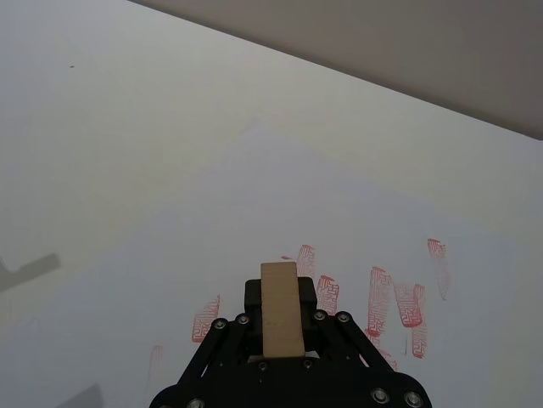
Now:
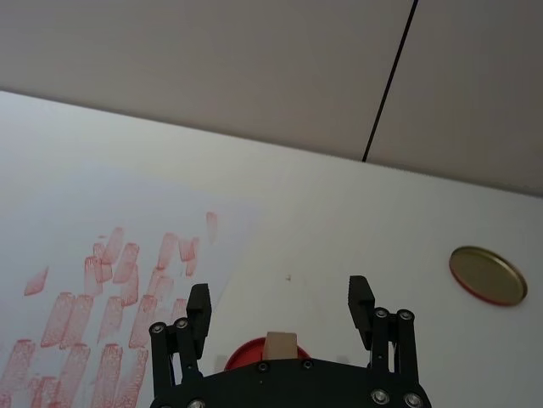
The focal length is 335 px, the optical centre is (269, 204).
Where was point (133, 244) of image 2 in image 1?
[329, 279]
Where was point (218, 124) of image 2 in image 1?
[426, 87]
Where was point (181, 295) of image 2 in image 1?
hidden
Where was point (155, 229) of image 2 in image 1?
[358, 259]
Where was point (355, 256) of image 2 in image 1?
out of view
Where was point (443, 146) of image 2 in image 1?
out of view
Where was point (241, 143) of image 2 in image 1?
[465, 123]
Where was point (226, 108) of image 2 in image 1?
[449, 65]
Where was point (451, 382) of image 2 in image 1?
out of view
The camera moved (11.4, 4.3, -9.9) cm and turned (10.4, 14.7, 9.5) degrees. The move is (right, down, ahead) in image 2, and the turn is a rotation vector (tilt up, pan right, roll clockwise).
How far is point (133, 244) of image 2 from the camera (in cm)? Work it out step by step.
Same point in image 1: (329, 279)
Lens distortion: small
With the camera's turn undone = (329, 279) rotated by (-10.4, -14.7, -9.5) degrees = (261, 340)
Shift in x = 261 - 133 = 128 px
Pixels from centre = 261 - 269 = -8 px
Depth = (focal length * move right - pixels from centre * move ahead) / shift = (335 * 11.4 - (-8) * (-9.9)) / 128 = (3819 - 79.2) / 128 = 3739.8 / 128 = 29.2 cm
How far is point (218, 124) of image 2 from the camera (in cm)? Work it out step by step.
Same point in image 1: (426, 87)
Lens distortion: small
With the camera's turn undone = (426, 87) rotated by (-10.4, -14.7, -9.5) degrees = (312, 143)
Shift in x = 312 - 218 = 94 px
Pixels from centre = 312 - 269 = 43 px
Depth = (focal length * move right - pixels from centre * move ahead) / shift = (335 * 11.4 - 43 * (-9.9)) / 94 = (3819 - (-425.7)) / 94 = 4244.7 / 94 = 45.2 cm
